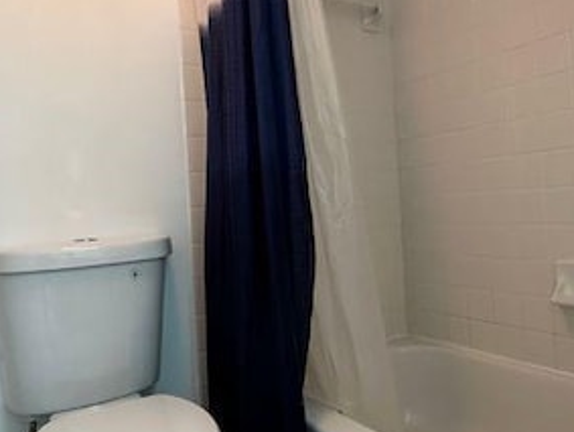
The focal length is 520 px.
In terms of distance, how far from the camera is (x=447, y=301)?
1.77 metres

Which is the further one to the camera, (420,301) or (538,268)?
(420,301)

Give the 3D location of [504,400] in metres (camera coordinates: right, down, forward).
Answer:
(0.68, 0.57, 1.53)

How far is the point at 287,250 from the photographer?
3.84ft

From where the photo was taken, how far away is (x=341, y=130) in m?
1.18

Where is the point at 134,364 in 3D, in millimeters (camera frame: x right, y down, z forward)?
(-362, 365, 1351)

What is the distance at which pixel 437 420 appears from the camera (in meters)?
1.70

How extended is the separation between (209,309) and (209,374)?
0.19 m

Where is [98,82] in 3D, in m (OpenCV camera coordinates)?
(-0.50, -0.37, 1.47)

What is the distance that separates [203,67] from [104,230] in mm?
536

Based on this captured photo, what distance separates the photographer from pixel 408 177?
1.91 meters

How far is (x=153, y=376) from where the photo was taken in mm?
1401

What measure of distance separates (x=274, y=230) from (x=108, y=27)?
79cm

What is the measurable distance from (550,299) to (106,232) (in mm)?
1262

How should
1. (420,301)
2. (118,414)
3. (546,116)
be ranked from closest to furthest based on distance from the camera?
(118,414), (546,116), (420,301)

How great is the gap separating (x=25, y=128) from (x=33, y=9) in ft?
1.01

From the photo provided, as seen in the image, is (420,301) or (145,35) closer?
(145,35)

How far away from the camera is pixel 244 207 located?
121cm

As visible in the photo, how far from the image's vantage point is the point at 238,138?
1.21 meters

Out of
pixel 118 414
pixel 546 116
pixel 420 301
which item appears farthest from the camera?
pixel 420 301

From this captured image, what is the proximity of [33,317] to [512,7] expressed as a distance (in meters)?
1.53

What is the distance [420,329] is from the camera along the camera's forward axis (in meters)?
1.89
